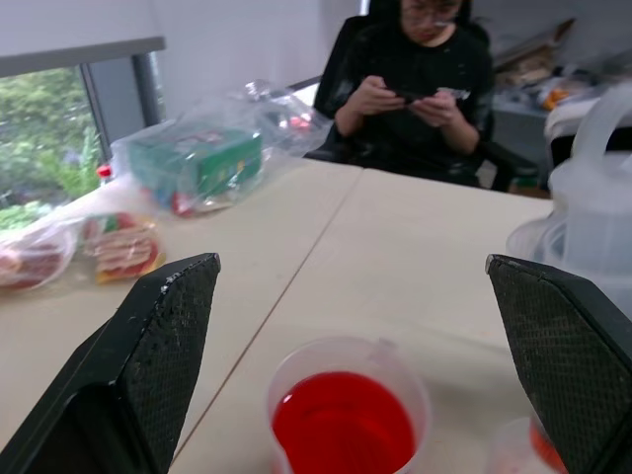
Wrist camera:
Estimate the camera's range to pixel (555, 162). 18 cm.
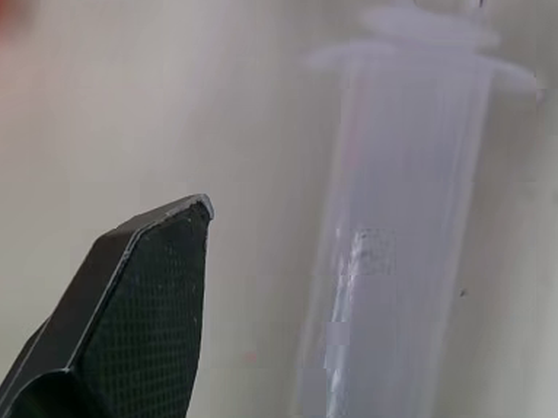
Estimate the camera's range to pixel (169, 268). 9 cm.
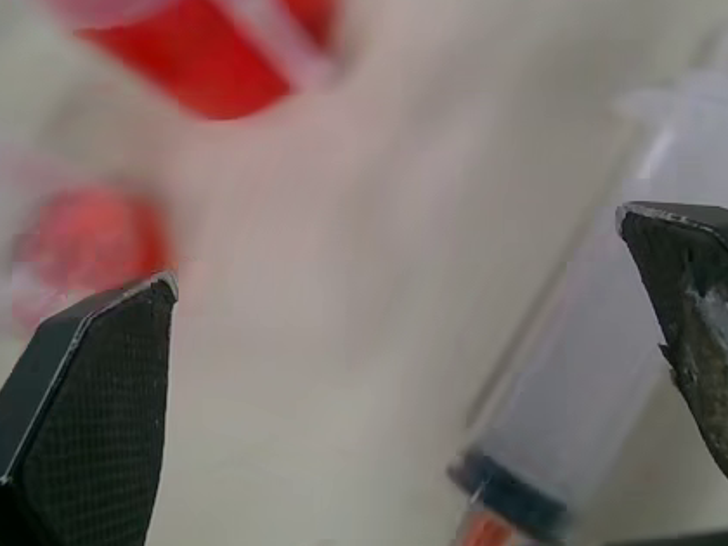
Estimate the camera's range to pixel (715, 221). 8 cm.
